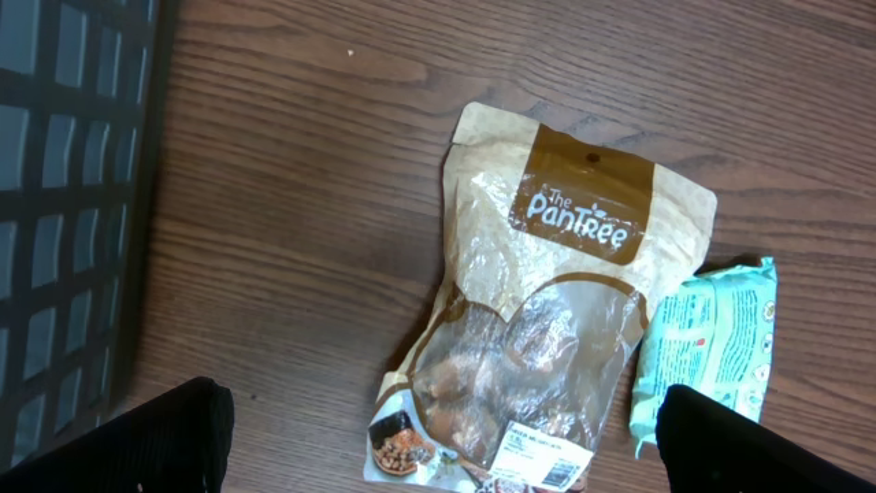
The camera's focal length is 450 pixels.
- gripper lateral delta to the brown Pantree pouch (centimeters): right 7.5
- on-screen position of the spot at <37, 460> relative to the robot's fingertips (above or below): below
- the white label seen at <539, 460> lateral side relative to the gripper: right
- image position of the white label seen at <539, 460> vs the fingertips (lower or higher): lower
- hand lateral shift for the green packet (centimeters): right 15.6
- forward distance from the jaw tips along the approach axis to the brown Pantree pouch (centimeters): 14.7
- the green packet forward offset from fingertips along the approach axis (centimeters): 13.5
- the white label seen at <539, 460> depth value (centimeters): 25.0
